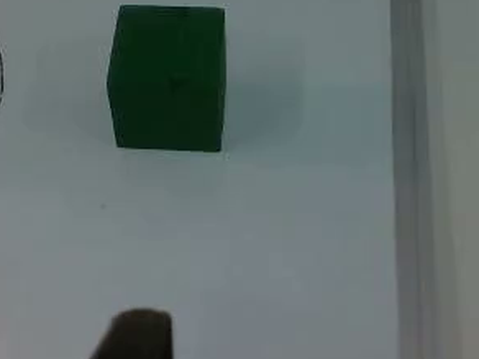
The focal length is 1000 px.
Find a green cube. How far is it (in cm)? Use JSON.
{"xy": [168, 49], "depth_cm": 43.4}
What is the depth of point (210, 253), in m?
0.43
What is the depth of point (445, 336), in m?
0.40
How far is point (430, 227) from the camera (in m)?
0.43
